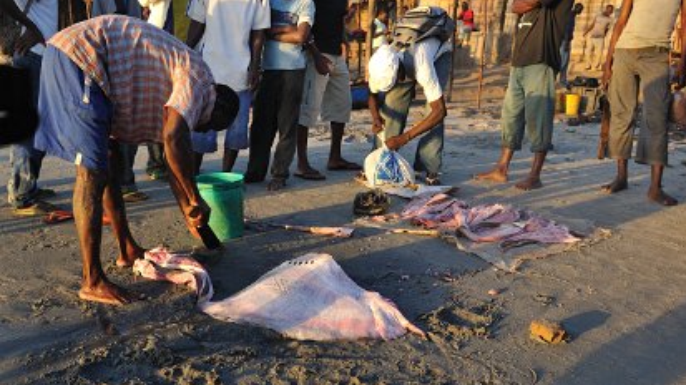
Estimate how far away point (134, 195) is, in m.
4.363
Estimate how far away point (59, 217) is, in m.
3.895
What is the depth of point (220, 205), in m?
3.589
